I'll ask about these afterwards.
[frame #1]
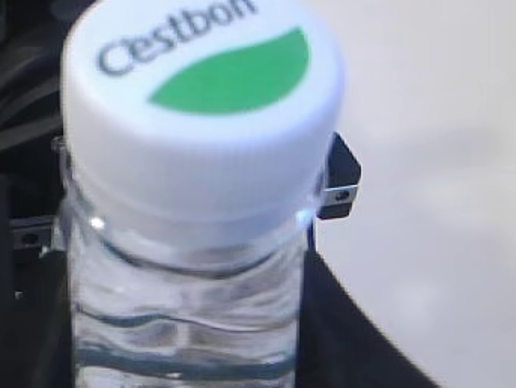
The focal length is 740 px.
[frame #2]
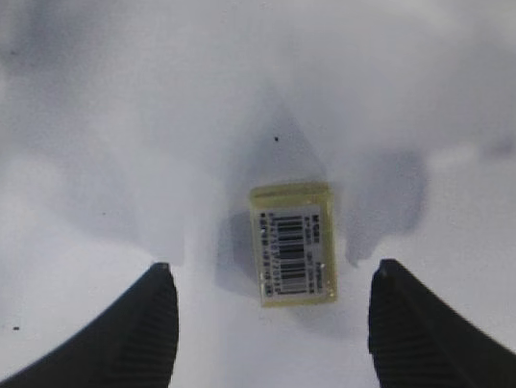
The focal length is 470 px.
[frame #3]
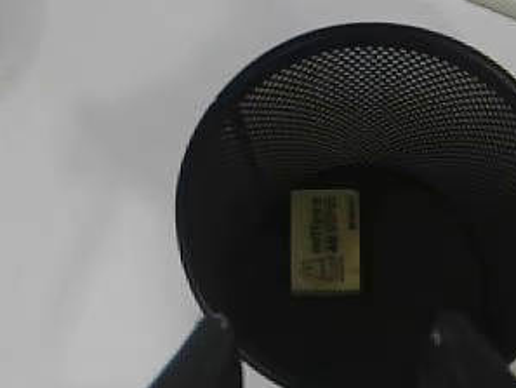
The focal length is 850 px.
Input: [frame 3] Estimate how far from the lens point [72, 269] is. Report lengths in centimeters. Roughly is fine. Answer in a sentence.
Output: I'd say 29cm.
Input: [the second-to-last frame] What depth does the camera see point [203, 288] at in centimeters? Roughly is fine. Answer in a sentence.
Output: The camera is 14cm from point [203, 288].
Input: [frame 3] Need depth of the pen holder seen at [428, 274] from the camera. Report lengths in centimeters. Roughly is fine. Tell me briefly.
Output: Roughly 27cm.
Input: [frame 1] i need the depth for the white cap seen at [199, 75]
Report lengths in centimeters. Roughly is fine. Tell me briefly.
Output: 9cm from the camera.
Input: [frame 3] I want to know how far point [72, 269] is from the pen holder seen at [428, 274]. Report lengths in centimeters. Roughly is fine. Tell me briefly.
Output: Roughly 12cm.
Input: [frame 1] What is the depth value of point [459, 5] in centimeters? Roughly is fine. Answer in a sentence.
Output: It's roughly 73cm from the lens.
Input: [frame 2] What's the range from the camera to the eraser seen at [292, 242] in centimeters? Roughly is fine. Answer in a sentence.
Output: I'd estimate 13cm.
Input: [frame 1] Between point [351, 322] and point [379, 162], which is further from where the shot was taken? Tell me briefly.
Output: Point [379, 162], by depth.
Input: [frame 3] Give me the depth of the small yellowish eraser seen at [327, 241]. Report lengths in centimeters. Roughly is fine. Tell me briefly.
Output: Close to 26cm.
